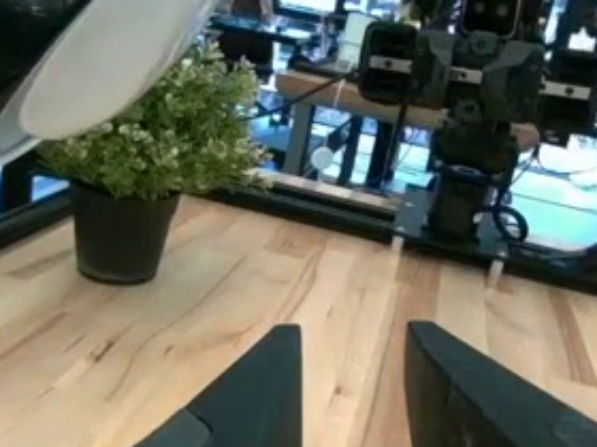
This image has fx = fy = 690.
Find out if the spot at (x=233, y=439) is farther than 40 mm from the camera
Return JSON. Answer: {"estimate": true}
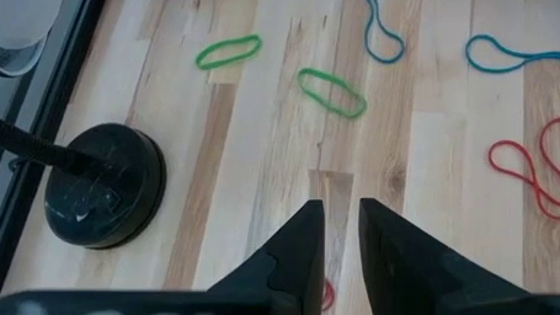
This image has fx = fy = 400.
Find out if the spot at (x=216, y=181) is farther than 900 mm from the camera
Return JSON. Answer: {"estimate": false}
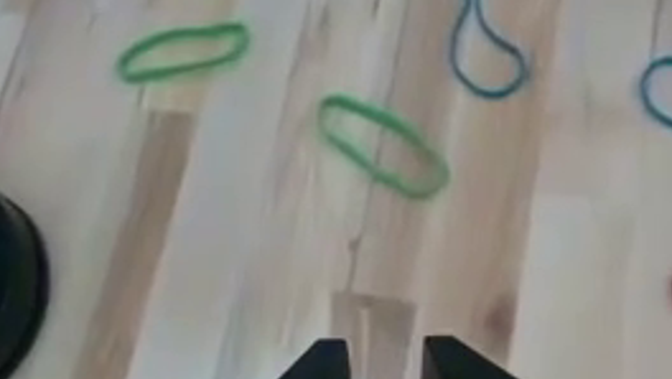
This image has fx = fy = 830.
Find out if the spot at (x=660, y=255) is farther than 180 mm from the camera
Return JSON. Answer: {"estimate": true}
